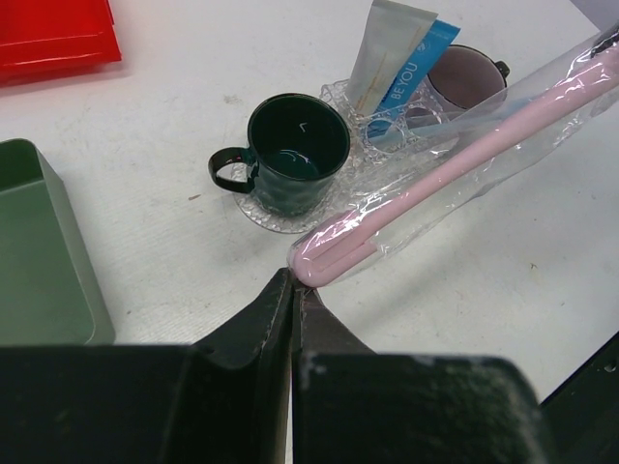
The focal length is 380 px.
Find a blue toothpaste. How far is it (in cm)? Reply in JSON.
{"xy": [441, 34], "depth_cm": 30.7}
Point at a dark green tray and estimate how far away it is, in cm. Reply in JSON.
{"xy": [52, 304], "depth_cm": 31.5}
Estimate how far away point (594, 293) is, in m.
0.424
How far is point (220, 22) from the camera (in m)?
0.469
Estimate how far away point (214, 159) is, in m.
0.315
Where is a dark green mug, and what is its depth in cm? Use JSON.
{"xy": [295, 155], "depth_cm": 39.6}
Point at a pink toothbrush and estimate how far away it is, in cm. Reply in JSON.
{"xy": [338, 244], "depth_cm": 12.2}
